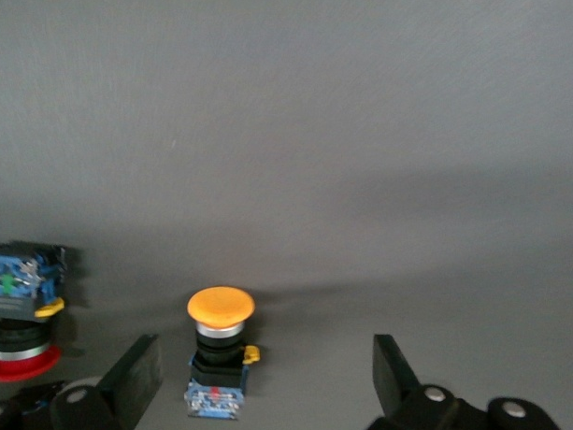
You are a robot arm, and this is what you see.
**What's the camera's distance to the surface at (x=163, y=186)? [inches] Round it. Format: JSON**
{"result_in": 9}

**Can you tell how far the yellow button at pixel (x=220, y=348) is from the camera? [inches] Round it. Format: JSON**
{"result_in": 9}

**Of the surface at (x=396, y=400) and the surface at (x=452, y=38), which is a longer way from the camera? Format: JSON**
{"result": "surface at (x=452, y=38)"}

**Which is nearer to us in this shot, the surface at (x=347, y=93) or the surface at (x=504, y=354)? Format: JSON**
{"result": "surface at (x=347, y=93)"}

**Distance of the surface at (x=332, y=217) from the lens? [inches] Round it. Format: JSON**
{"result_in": 9}

